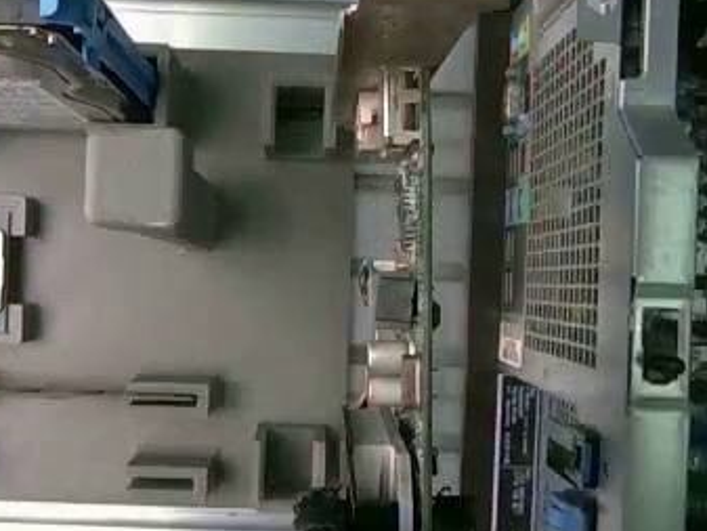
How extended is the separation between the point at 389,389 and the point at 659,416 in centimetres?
9.8

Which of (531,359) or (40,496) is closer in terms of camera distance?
(531,359)

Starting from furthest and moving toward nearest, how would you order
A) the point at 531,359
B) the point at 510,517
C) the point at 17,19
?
the point at 510,517 → the point at 531,359 → the point at 17,19

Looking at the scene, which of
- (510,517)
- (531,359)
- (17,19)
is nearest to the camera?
(17,19)

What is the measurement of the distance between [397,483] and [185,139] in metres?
0.13

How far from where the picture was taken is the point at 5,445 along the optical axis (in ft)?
1.21

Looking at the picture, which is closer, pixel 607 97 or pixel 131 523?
pixel 607 97

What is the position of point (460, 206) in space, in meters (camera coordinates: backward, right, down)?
(-0.380, 0.049, -0.027)

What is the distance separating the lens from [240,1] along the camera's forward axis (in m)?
0.38

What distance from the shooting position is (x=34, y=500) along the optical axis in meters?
0.37

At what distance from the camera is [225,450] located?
14.58 inches

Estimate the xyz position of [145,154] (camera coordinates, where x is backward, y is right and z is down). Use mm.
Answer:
(-235, -59, -32)

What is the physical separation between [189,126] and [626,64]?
0.674 feet

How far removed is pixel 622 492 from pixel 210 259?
0.711ft

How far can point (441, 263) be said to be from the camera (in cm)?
38.0

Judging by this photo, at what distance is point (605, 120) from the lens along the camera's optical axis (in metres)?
0.24

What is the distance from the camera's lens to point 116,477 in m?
0.37

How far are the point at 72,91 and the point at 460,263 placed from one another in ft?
0.61

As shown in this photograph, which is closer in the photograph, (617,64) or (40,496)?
(617,64)

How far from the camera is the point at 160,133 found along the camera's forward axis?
23.6cm

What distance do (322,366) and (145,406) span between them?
0.262 feet

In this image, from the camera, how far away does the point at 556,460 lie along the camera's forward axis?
0.32 metres

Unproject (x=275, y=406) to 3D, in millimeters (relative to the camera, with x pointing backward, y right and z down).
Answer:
(-375, -35, 64)
